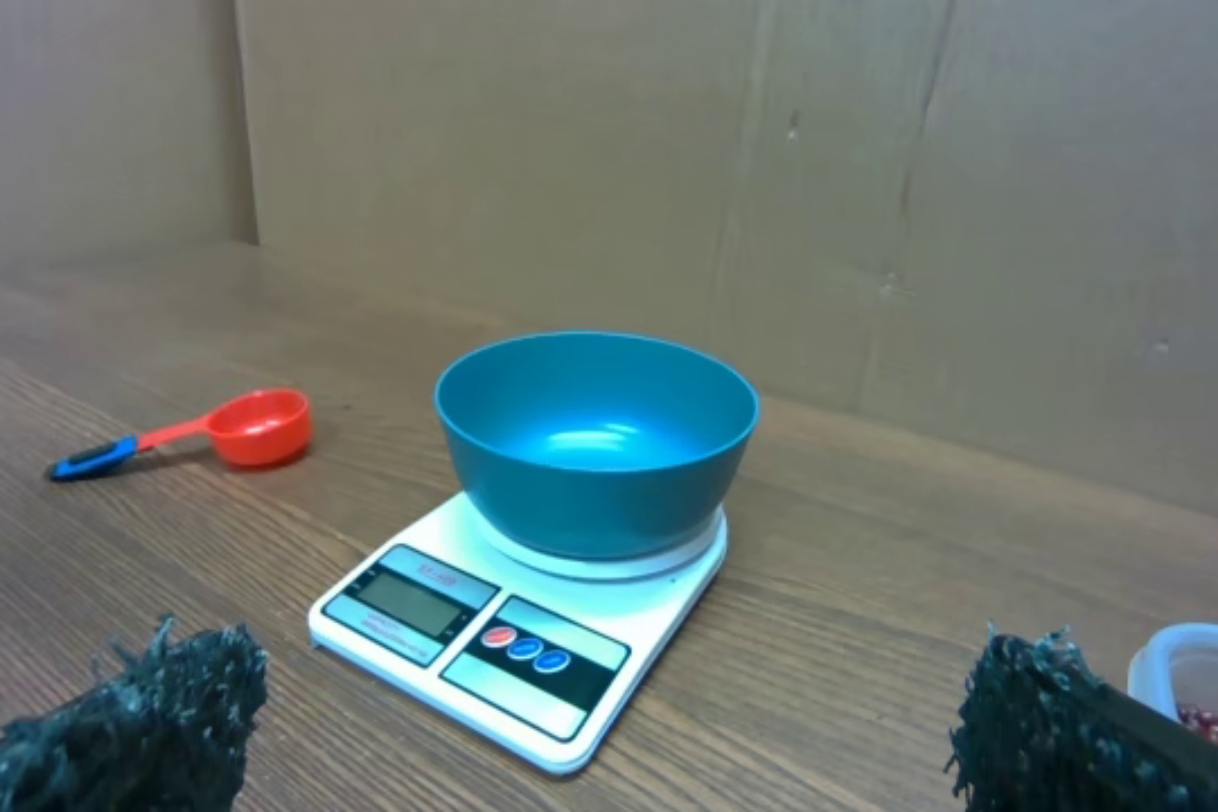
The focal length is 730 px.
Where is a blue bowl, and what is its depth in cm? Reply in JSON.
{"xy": [598, 420], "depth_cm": 46.1}
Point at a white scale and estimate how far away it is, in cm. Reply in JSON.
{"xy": [519, 634], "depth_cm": 33.3}
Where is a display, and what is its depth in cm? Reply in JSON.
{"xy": [393, 596], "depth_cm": 35.1}
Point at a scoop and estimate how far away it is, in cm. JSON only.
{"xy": [258, 425], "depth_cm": 50.2}
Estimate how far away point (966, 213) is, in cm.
54.0
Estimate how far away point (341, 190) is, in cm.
86.8
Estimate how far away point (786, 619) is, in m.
0.39
